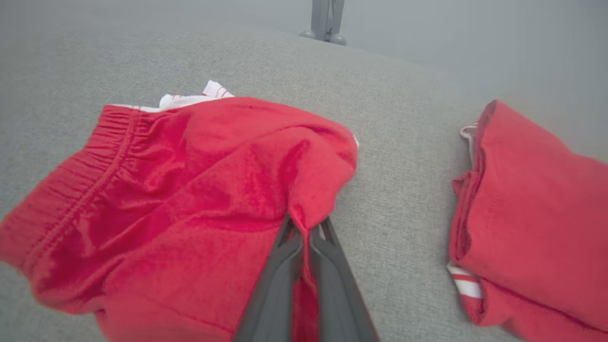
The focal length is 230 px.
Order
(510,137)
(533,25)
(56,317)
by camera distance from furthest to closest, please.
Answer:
1. (533,25)
2. (510,137)
3. (56,317)

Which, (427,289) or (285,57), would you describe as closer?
(427,289)

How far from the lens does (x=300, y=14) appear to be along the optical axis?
528mm

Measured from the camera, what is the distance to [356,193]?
173mm

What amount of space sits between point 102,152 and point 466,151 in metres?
0.271

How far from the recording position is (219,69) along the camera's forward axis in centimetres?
25.3

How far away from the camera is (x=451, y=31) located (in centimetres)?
47.6

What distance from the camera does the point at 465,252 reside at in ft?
0.443

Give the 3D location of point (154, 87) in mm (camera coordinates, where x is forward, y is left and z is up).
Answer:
(230, 149, 102)

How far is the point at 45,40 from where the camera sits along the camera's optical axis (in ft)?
0.892

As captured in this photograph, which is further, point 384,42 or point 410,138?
point 384,42

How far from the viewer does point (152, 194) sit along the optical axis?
0.133m

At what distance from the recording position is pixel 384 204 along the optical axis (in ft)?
0.553

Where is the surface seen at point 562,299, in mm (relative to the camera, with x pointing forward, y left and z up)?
(127, -149, -64)

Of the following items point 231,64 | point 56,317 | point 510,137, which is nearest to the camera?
point 56,317

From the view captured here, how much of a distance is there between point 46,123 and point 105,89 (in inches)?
2.35

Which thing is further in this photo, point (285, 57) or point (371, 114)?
point (285, 57)

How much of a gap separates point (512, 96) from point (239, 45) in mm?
331

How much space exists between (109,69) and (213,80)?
0.383 ft

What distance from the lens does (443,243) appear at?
15.6 centimetres

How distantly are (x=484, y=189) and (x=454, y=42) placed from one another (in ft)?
1.650

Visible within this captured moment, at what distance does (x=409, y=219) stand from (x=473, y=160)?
3.34 inches

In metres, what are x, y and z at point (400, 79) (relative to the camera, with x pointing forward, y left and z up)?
(0.268, -0.111, 0.127)
